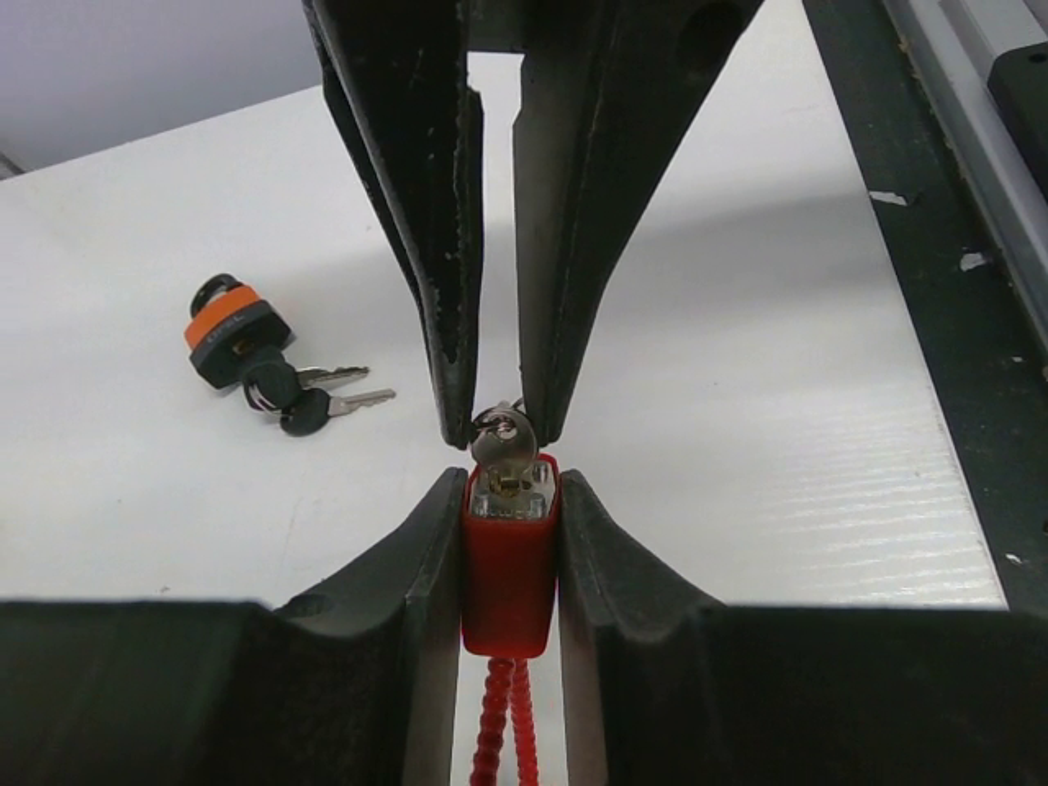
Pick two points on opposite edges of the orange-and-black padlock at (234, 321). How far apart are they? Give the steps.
Real span ≈ 4.3 cm
Opposite edges: (191, 355), (264, 299)
Span in the image = √((264 − 191)² + (355 − 299)²) = 92 px
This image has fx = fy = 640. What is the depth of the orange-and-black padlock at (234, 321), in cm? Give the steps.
Depth = focal length × real span / span in the image = 640 × 4.3 / 92 = 29.9 cm
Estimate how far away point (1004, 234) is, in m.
0.24
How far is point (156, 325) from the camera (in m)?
0.36
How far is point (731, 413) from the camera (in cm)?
22.5
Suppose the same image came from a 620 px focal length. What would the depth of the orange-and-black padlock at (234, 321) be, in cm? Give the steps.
Depth = focal length × real span / span in the image = 620 × 4.3 / 92 = 29.0 cm
